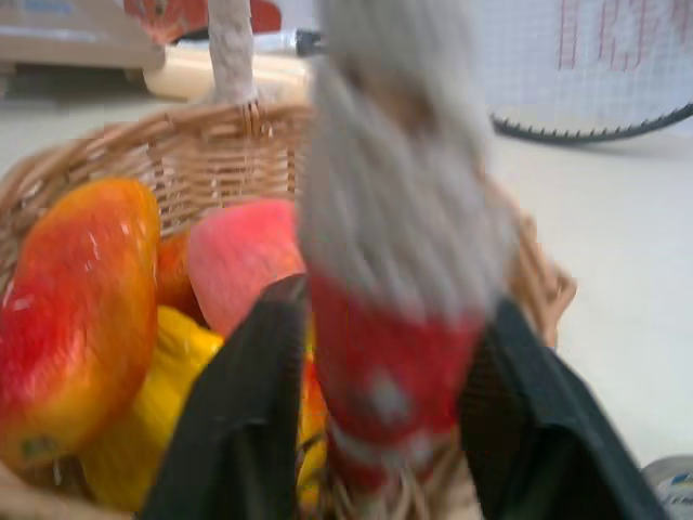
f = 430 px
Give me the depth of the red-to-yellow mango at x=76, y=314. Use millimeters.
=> 125
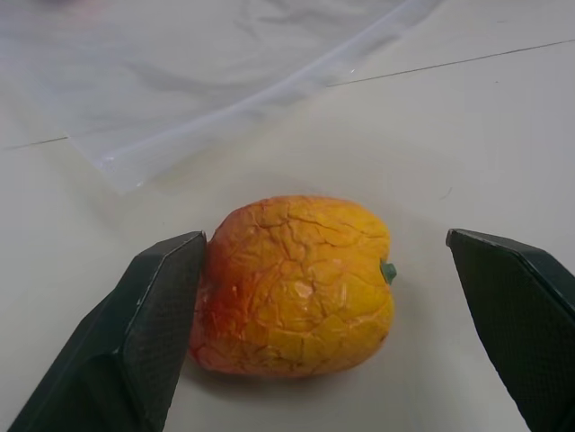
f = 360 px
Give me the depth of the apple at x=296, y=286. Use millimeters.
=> 80
